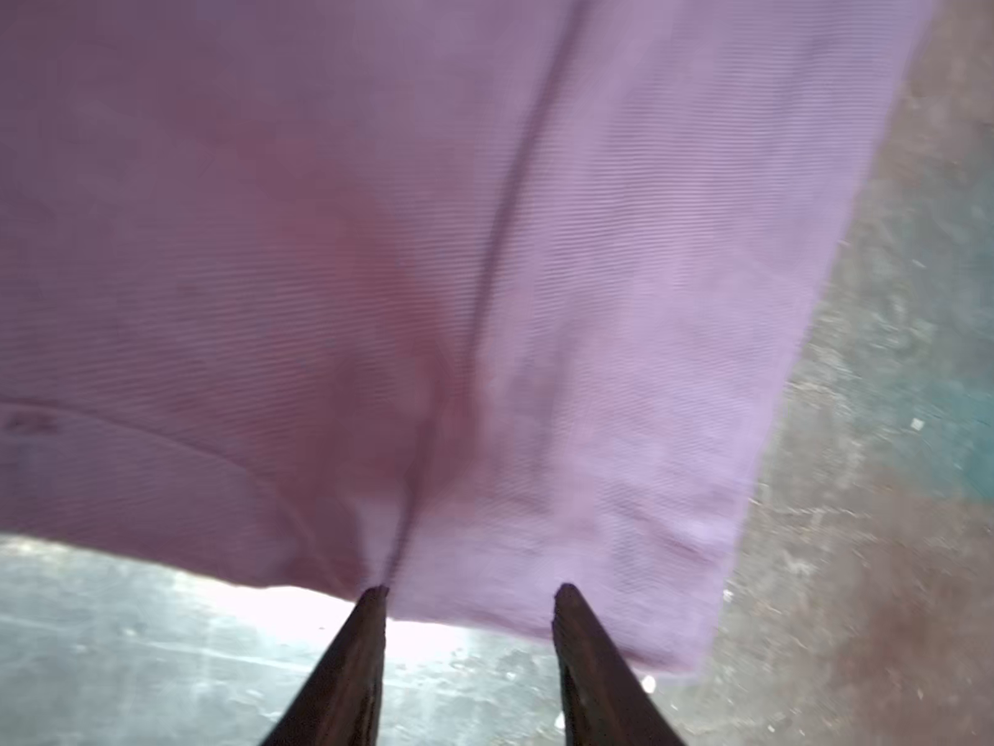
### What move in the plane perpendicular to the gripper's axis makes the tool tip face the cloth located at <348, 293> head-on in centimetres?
left: 3.5 centimeters, up: 5.2 centimeters

